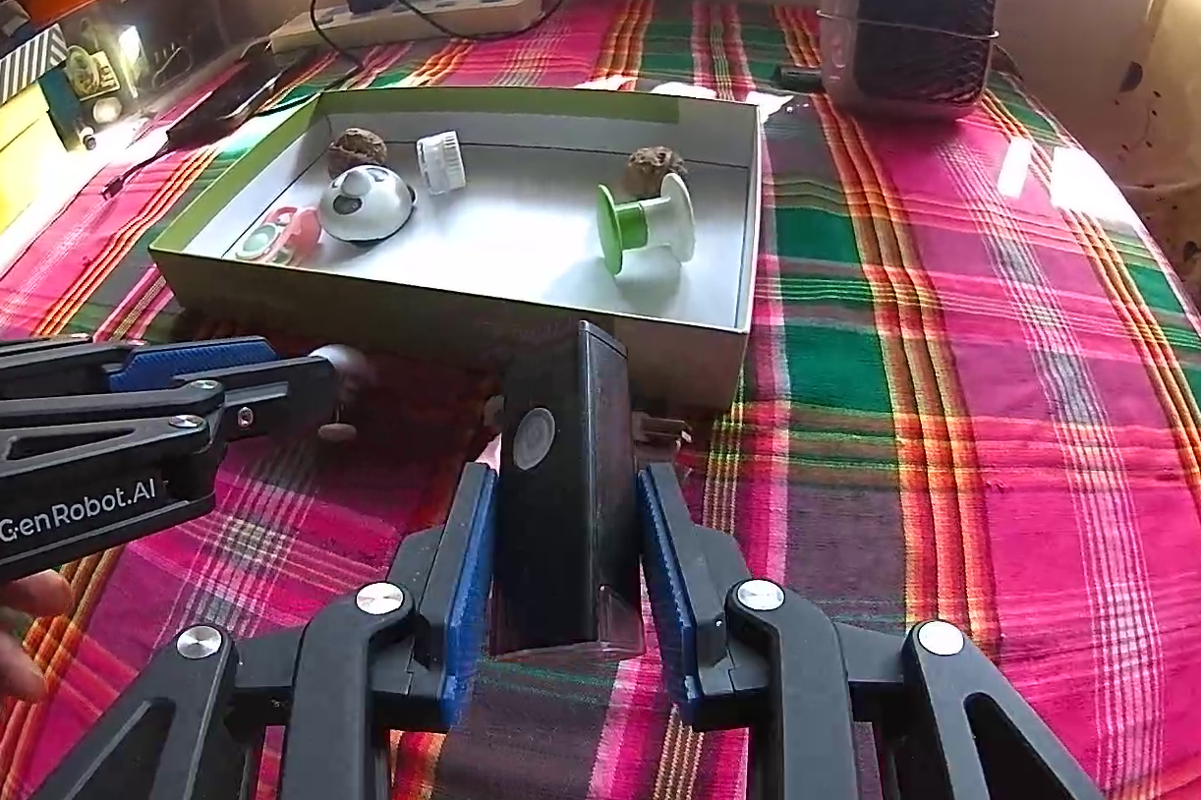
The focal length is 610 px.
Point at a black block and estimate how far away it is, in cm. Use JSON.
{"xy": [566, 487], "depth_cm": 10.3}
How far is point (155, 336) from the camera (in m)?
0.231
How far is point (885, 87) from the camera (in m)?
0.296
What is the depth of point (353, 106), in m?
0.311
